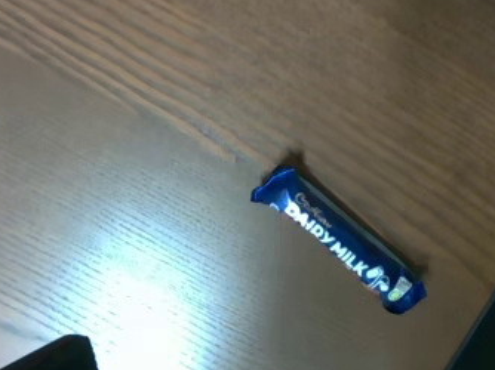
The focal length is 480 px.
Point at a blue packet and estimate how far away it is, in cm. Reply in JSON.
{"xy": [288, 193], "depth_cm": 33.2}
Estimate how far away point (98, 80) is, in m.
0.339
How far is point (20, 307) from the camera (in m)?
0.359
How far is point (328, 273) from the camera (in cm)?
37.0
